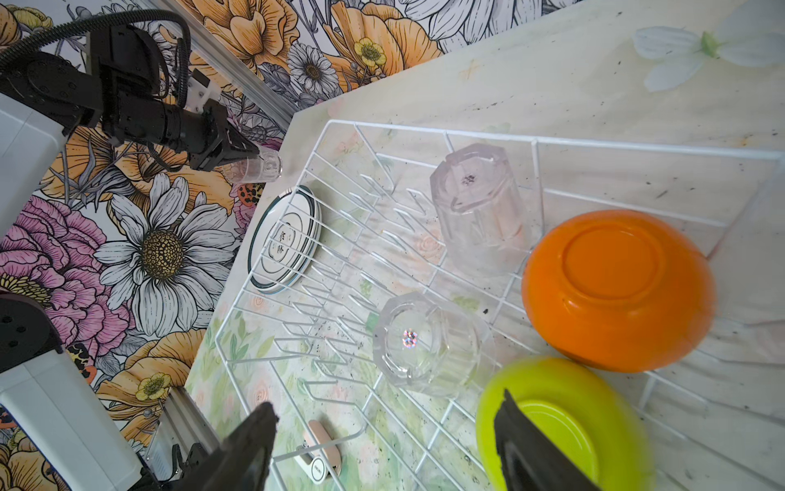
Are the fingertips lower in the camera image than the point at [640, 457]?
Nope
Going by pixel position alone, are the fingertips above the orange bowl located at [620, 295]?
Nope
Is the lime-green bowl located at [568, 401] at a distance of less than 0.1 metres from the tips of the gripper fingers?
Nope
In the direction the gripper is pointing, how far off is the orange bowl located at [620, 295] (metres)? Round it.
About 0.08 metres
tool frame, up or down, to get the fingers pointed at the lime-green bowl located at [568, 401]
Down
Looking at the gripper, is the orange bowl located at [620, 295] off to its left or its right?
Right
